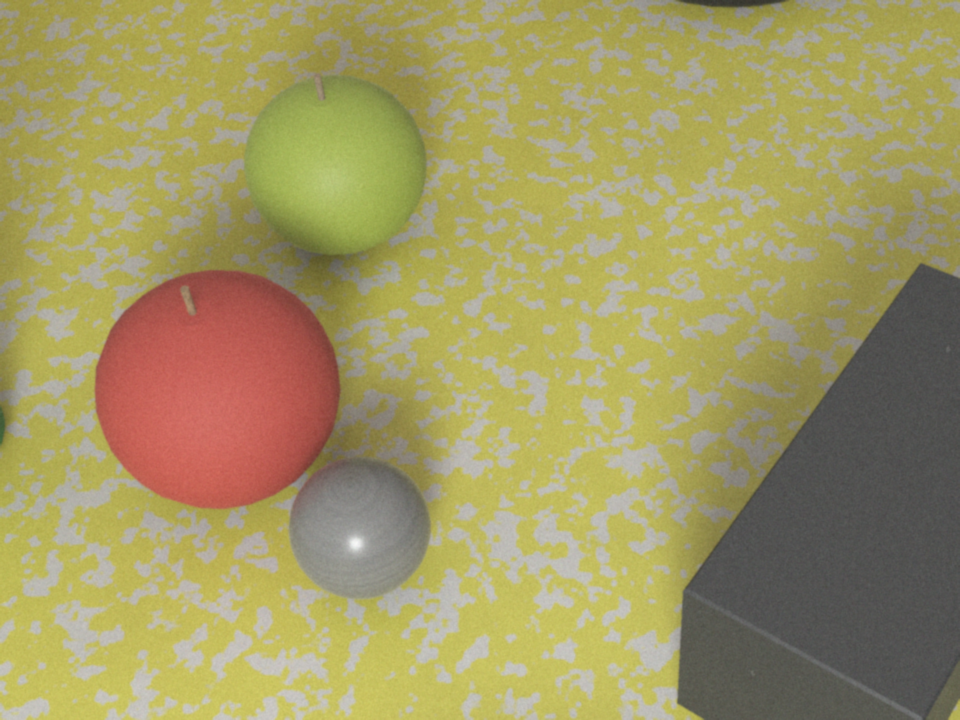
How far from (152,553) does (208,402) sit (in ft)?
0.227

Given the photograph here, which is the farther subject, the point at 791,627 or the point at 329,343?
the point at 329,343

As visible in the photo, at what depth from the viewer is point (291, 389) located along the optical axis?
41.2 centimetres

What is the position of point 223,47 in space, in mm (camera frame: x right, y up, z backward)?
(-116, 141, -623)

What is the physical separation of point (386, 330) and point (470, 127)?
11.6 centimetres

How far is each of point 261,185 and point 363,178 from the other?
0.126ft

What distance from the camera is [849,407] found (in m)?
0.380

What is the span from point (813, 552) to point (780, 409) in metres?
0.115

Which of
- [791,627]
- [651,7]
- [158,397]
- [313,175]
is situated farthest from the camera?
[651,7]

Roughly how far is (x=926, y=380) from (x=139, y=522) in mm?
250

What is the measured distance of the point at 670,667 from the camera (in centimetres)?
40.0

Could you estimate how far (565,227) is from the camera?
0.526 metres

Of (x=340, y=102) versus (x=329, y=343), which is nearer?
(x=329, y=343)

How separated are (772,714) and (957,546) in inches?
2.55

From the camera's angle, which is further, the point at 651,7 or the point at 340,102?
the point at 651,7

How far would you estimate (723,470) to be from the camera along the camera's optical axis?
17.52 inches

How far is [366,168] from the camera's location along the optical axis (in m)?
0.483

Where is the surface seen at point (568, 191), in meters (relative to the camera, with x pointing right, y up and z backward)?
(0.035, 0.066, -0.540)

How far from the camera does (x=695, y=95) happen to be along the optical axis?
572 millimetres

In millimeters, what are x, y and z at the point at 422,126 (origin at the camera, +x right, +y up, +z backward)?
(-24, 97, -574)

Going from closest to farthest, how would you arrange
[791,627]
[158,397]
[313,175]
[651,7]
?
1. [791,627]
2. [158,397]
3. [313,175]
4. [651,7]

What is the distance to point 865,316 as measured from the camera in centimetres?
48.4

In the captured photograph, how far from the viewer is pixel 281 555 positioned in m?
0.437
